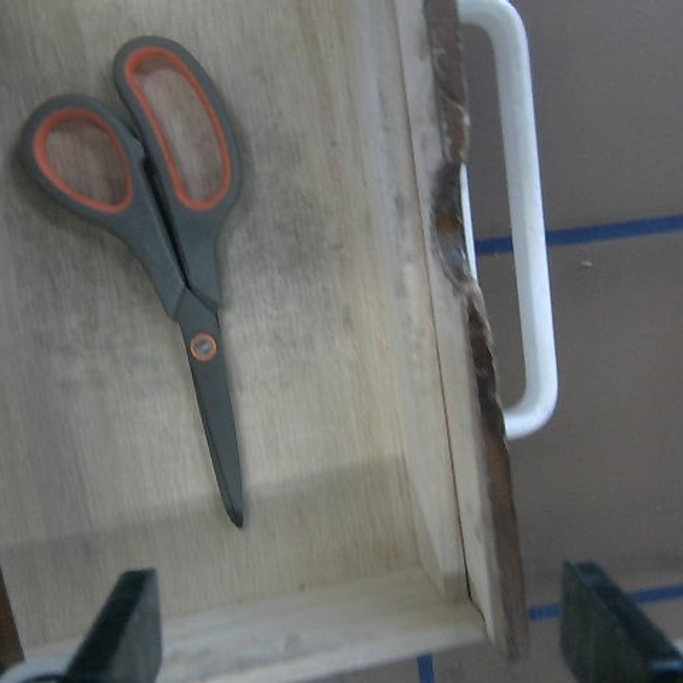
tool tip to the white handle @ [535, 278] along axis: 9.8 cm.
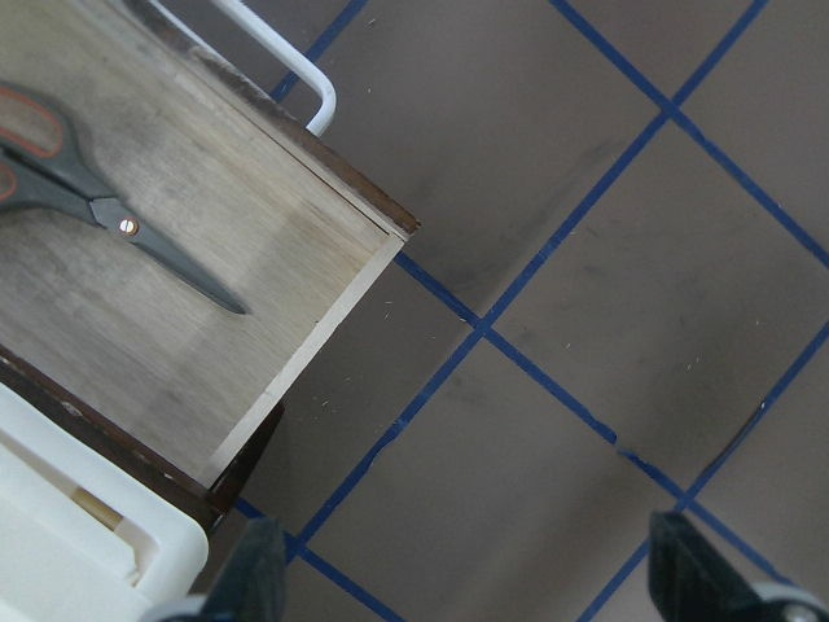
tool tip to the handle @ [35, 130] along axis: 19.5 cm.
